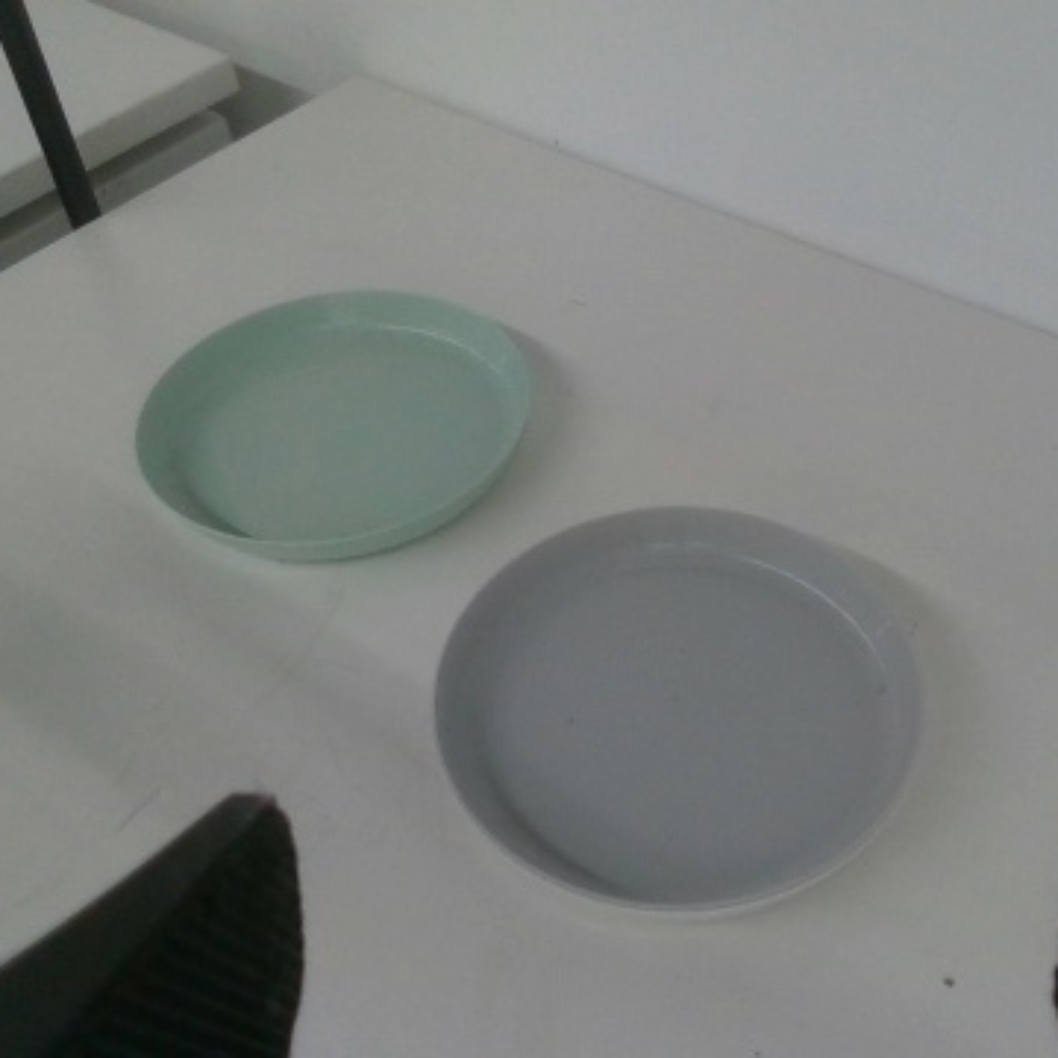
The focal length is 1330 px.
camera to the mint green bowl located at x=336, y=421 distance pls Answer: about 64.8 cm
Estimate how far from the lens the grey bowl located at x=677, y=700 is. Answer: about 52.0 cm
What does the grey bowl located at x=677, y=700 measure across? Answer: about 18.5 cm
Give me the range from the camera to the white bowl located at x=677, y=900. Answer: about 46.3 cm
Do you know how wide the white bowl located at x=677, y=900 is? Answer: about 18.6 cm
